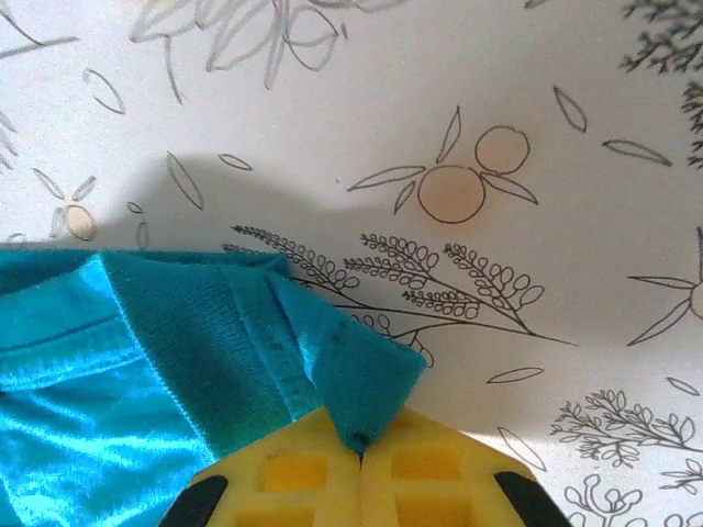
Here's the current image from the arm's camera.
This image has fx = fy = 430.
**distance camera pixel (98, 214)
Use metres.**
0.102

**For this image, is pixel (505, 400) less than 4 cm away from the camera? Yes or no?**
no

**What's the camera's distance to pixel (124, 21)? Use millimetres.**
82

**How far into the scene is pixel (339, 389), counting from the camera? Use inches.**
3.0

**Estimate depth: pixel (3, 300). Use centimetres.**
10.7

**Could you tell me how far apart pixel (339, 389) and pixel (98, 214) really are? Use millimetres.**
72

